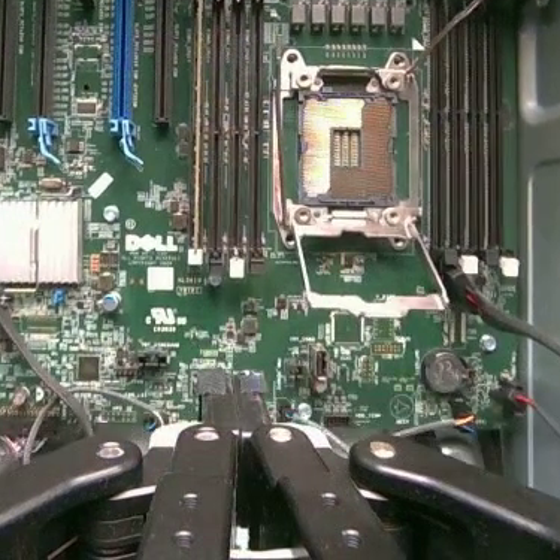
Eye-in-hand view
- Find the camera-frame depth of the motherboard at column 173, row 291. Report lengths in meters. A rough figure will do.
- About 0.30 meters.
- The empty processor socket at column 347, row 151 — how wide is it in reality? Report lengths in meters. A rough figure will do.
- About 0.05 meters.
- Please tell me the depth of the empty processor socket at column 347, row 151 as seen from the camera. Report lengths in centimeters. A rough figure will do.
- About 30 centimeters.
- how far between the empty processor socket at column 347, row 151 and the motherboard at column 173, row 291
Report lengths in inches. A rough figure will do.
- About 5 inches.
